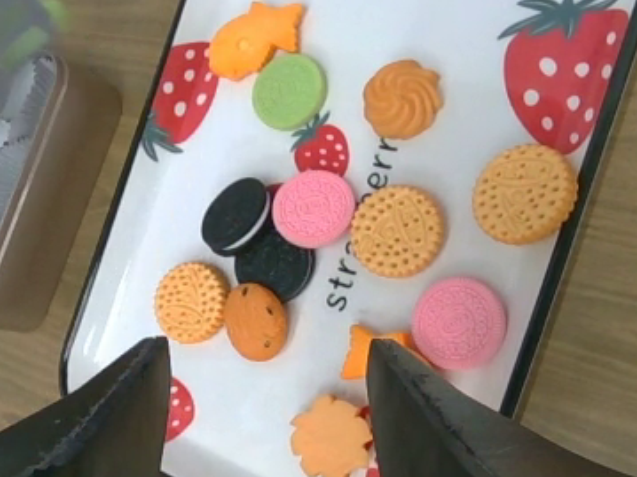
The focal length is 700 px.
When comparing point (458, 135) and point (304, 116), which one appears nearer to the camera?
point (458, 135)

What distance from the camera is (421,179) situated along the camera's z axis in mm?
362

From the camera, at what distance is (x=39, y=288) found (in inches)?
17.63

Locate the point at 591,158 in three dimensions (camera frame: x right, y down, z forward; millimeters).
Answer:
(122, -35, 322)

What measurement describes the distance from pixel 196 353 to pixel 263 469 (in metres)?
0.078

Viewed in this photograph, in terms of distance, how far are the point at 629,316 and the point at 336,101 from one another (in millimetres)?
186

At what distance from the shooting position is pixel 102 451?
90 millimetres

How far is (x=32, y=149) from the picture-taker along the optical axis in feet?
1.359

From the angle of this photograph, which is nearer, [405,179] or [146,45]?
[405,179]

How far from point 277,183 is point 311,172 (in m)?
0.026

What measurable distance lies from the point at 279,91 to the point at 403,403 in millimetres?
311

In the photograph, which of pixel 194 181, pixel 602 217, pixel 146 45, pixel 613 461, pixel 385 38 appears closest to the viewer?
pixel 613 461

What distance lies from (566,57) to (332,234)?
140mm

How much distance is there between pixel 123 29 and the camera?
48.0cm

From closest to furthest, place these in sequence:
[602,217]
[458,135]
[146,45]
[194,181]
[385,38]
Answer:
[602,217] → [458,135] → [385,38] → [194,181] → [146,45]

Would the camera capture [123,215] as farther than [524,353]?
Yes

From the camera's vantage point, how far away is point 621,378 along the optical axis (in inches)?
12.18

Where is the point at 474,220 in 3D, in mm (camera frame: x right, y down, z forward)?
(75, -8, 345)

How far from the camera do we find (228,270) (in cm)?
40.0

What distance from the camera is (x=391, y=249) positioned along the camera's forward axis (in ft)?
1.150

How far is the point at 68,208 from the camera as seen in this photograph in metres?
0.449

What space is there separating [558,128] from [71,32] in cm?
34.9

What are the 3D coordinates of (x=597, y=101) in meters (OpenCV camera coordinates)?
(0.127, -0.062, 0.331)
